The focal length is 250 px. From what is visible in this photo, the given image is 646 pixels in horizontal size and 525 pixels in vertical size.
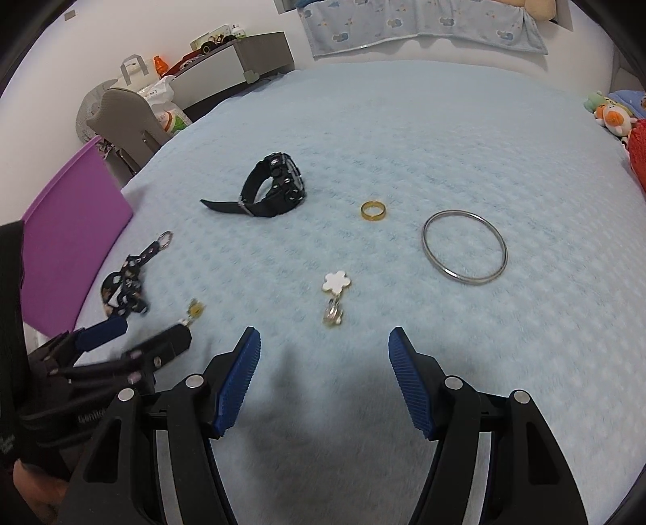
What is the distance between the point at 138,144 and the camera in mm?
716

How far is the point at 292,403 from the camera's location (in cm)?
13.1

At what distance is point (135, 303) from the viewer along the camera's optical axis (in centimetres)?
19.0

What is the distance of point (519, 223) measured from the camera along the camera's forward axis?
16.2 cm

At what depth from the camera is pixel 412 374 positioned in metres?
0.09

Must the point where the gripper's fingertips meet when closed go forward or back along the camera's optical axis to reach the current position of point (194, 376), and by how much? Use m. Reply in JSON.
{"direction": "back", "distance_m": 0.054}

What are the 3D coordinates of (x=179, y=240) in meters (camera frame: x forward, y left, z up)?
(0.256, 0.171, 0.043)

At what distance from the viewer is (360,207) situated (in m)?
0.21

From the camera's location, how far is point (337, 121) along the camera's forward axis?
1.132 feet

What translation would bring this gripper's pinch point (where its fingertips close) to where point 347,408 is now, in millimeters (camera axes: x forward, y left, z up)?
(-6, -12, -37)

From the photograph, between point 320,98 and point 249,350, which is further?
point 320,98

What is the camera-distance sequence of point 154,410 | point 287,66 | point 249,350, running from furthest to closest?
point 287,66 → point 249,350 → point 154,410

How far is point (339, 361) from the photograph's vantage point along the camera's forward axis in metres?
0.14

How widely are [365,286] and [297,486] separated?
13.3cm

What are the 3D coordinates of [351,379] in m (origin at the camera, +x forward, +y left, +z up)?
(0.133, -0.016, -0.058)

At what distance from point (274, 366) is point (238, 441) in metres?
0.06

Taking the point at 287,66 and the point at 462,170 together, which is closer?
the point at 462,170

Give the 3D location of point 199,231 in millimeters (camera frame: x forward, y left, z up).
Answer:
(254, 142, 51)

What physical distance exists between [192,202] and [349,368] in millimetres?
301

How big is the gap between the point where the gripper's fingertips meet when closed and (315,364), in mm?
22

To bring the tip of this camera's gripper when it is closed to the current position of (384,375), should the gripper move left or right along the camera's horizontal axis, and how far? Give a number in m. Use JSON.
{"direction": "right", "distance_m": 0.033}

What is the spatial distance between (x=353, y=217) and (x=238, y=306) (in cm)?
11.9

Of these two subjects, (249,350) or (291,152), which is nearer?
(249,350)

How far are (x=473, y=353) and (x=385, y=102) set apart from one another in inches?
17.60

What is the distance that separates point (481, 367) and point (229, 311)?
6.98 inches

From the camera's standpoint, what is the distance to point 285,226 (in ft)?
0.72

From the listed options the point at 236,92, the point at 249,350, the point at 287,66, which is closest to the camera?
the point at 249,350
